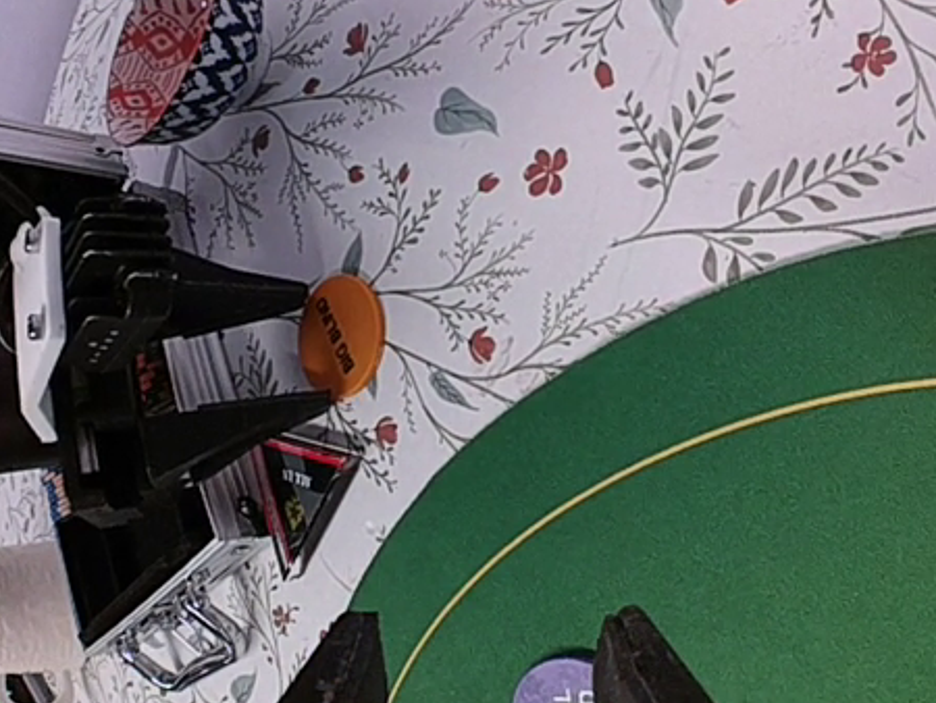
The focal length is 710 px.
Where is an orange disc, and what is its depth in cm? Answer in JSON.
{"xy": [344, 310], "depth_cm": 27.4}
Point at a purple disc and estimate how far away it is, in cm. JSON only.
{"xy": [552, 701], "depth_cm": 18.8}
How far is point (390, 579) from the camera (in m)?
0.240
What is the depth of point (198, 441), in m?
0.222
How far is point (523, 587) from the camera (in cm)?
20.6
